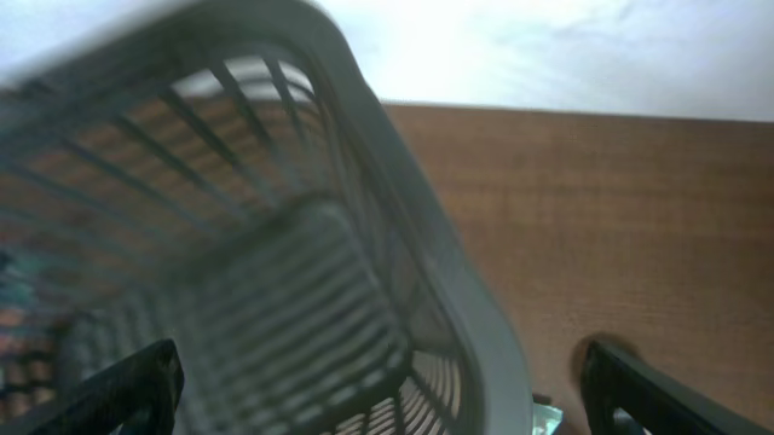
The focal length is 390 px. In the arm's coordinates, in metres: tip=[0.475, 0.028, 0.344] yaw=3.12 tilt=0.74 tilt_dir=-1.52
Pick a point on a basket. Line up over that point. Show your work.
Basket: pixel (226, 222)
Spot straight below the gripper: (404, 345)
Offset right in the picture ~ -0.206 m
Offset up in the picture ~ 0.133 m
Picture right, in the arm's axes = (cos(yaw), sin(yaw)) = (cos(3.12), sin(3.12)) = (-1.000, 0.022)
Picture up, in the arm's axes = (-sin(yaw), cos(yaw)) = (-0.022, -1.000)
Move = offset right * picture right + offset up * picture up = -0.206 * (-1.000, 0.022) + 0.133 * (-0.022, -1.000) = (0.203, -0.138) m
Target = tip + move = (0.475, 0.028) + (0.203, -0.138) = (0.678, -0.110) m
Length of the move = sqrt(0.203**2 + (-0.138)**2) = 0.245 m
Already lined up (within 0.02 m)? 0.245 >= 0.02, so no
